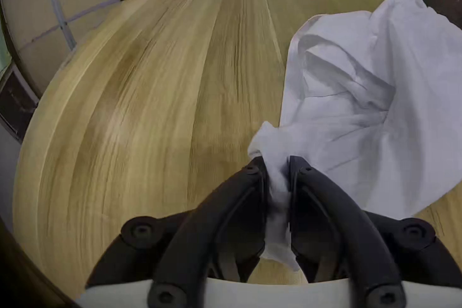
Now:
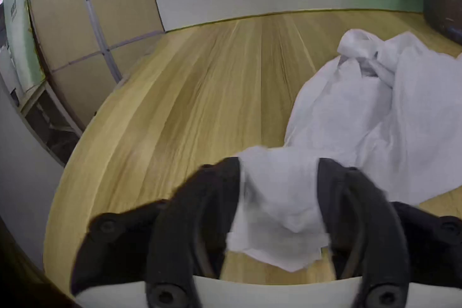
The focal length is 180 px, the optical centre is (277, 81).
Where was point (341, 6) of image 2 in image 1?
out of view
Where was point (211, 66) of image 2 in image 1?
[151, 42]
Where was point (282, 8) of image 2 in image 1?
out of view
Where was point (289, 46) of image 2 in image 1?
[251, 19]
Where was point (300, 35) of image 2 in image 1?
[267, 6]
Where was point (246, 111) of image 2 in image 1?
[176, 109]
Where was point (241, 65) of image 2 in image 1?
[185, 41]
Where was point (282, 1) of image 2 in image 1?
out of view
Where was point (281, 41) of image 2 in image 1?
[242, 11]
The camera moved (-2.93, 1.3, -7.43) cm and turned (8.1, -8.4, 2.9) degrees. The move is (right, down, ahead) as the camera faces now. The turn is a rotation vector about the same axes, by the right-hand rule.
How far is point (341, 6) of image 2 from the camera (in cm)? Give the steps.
Match in image 1: out of view, so can't triangulate
Depth by eye ≈ 54.6 cm
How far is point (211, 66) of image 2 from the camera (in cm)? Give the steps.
Match in image 1: (151, 42)
Lens distortion: too large to triangulate
Depth by eye ≈ 33.1 cm
